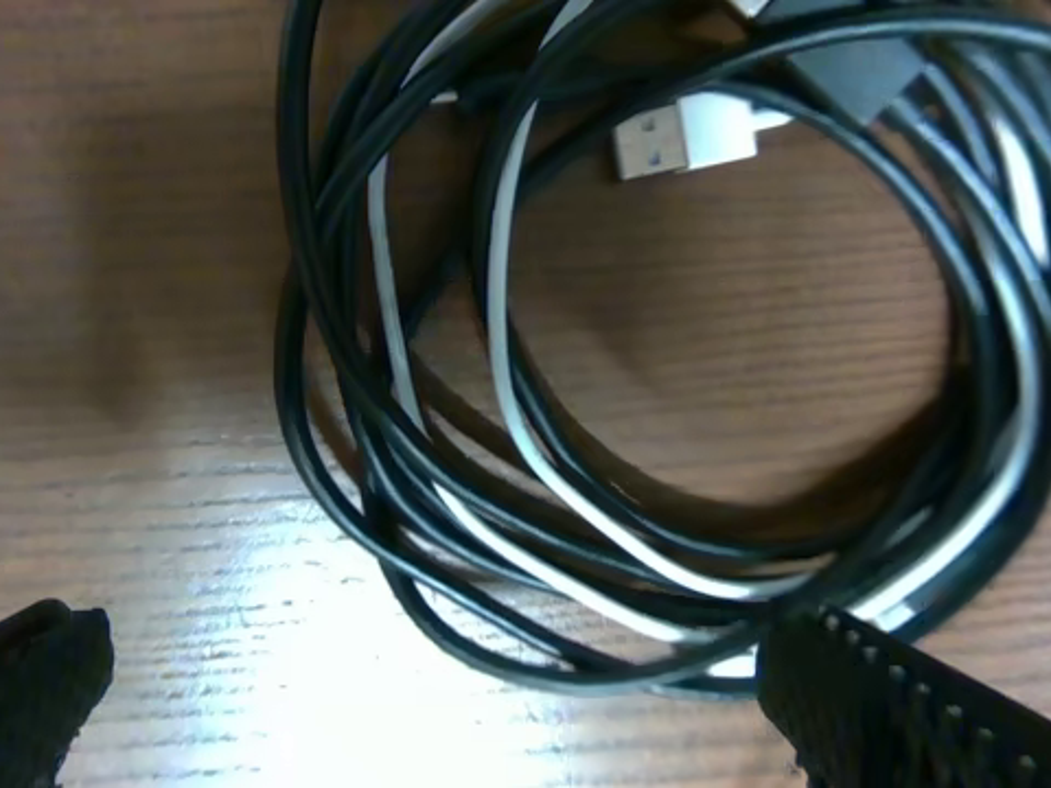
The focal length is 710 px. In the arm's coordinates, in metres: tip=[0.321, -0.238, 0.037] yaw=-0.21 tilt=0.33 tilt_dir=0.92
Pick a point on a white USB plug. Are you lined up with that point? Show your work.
White USB plug: at (686, 143)
Spot straight below the gripper: (404, 546)
Gap right in the picture ≈ 0.052 m
Gap up in the picture ≈ 0.073 m
Picture right, in the arm's axes = (cos(yaw), sin(yaw)) = (cos(-0.21), sin(-0.21)) = (0.978, -0.208)
Picture up, in the arm's axes = (-sin(yaw), cos(yaw)) = (0.208, 0.978)
Move = gap right * picture right + gap up * picture up = 0.052 * (0.978, -0.208) + 0.073 * (0.208, 0.978) = (0.066, 0.061) m
Target = tip + move = (0.321, -0.238) + (0.066, 0.061) = (0.387, -0.177) m
Length of the move = sqrt(0.066^2 + 0.061^2) = 0.090 m
Lined up (within 0.02 m)? 0.090 >= 0.02, so no
